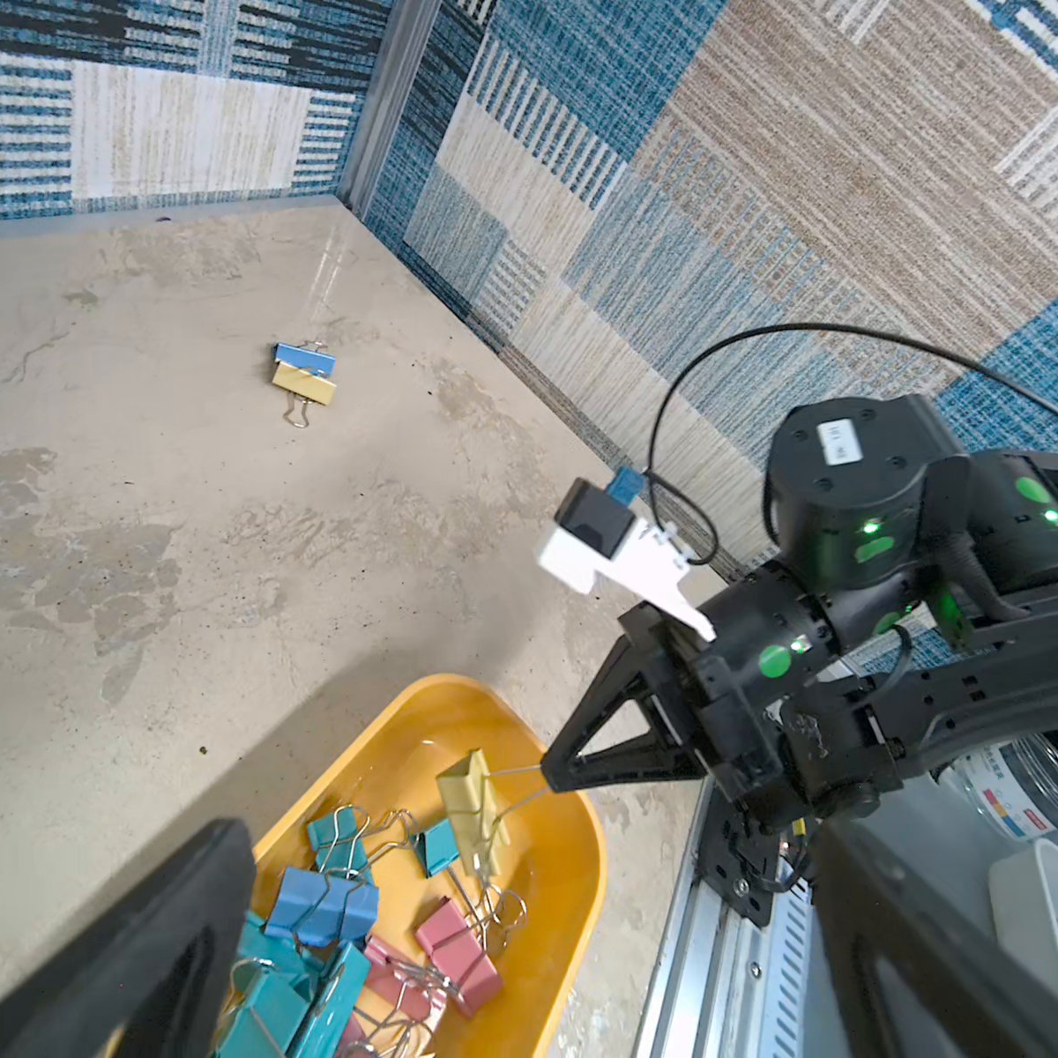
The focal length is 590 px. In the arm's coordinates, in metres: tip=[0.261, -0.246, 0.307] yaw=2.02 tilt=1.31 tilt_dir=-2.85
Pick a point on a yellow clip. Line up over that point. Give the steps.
Yellow clip: at (465, 780)
Spot straight below the gripper: (227, 1051)
Error right in the picture ≈ 0.082 m
Error up in the picture ≈ 0.112 m
Picture right, in the arm's axes = (cos(yaw), sin(yaw)) = (cos(2.02), sin(2.02)) = (-0.434, 0.901)
Picture up, in the arm's axes = (-sin(yaw), cos(yaw)) = (-0.901, -0.434)
Move = error right × picture right + error up × picture up = 0.082 × (-0.434, 0.901) + 0.112 × (-0.901, -0.434) = (-0.137, 0.025) m
Target = tip + move = (0.261, -0.246) + (-0.137, 0.025) = (0.124, -0.221) m
Length of the move = √((-0.137)² + 0.025²) = 0.139 m
Lined up before moving (within 0.02 m)? 0.139 ≥ 0.02, so no
